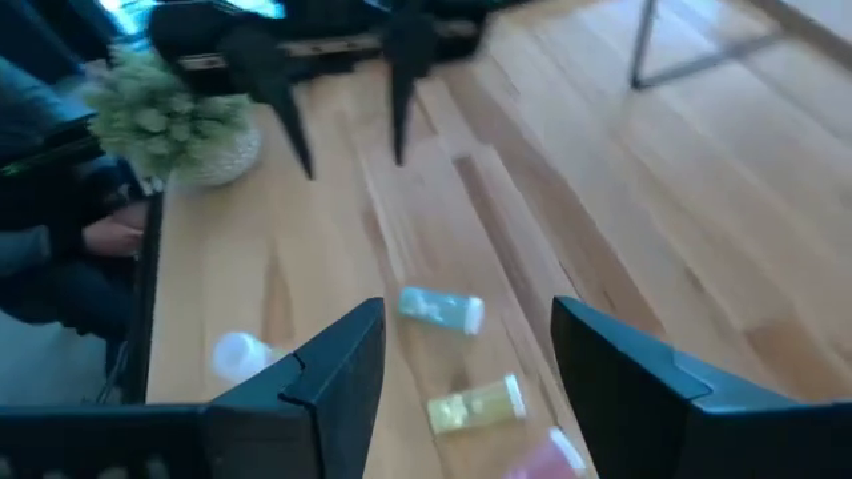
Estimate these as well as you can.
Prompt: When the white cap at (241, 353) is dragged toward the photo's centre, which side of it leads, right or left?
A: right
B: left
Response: A

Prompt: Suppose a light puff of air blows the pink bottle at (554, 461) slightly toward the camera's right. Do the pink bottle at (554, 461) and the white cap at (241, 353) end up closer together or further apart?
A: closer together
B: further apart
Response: B

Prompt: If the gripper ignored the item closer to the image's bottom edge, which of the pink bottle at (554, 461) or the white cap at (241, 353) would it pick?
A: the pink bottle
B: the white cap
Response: B

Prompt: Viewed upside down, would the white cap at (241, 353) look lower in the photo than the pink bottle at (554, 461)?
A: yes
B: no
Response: A

